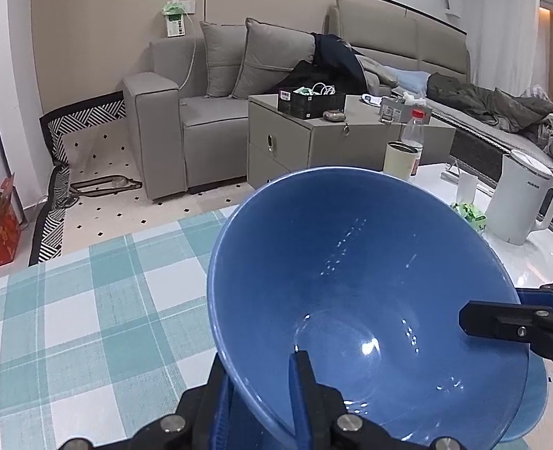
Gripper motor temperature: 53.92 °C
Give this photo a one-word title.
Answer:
Bowl
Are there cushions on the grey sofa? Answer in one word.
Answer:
Yes
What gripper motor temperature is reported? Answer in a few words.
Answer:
53.92 °C
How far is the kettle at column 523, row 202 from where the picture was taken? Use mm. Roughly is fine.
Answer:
658
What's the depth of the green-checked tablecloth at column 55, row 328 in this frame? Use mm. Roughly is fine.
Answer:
314
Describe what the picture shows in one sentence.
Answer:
Black grippers hold a shiny blue bowl over a table with a checked cloth, with a grey sofa, a cabinet and a bed in the room behind.
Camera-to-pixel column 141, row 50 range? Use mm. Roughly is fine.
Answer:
1625
